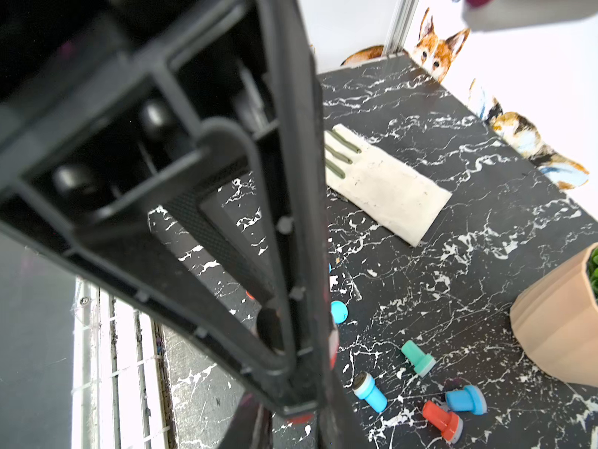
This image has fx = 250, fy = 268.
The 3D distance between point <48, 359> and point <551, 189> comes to 81.2 centimeters.
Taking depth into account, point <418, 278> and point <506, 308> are 12.3 centimeters apart.
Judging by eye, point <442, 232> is 40.8 centimeters from the camera.
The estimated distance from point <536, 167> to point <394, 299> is 44.8 centimeters.
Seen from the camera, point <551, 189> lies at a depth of 46.7 centimeters.
